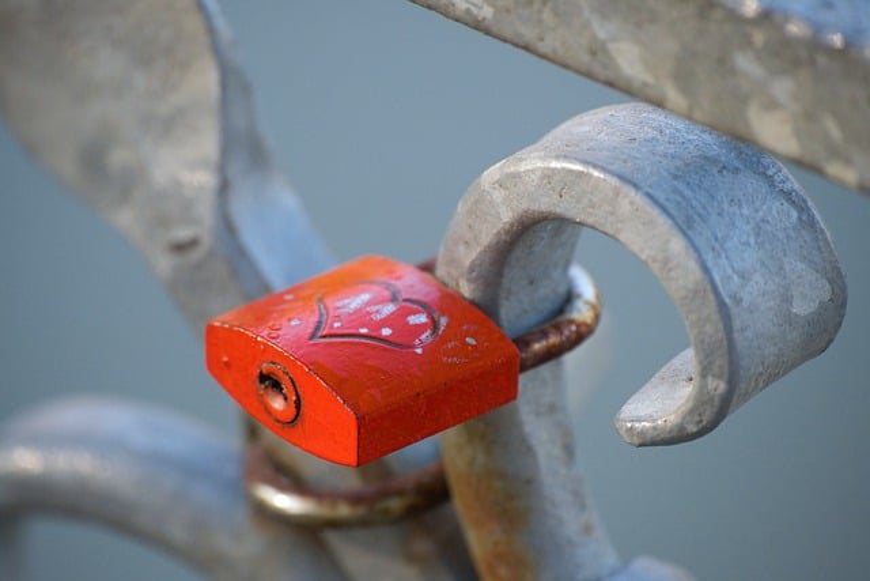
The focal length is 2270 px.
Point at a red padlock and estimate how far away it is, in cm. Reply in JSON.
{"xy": [363, 359], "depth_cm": 33.4}
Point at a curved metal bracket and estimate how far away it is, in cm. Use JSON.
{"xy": [679, 236], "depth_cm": 30.0}
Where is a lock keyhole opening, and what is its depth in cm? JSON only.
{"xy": [277, 393], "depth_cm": 34.4}
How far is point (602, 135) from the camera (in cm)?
31.8
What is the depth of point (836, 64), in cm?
26.7
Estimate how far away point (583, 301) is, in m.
0.360
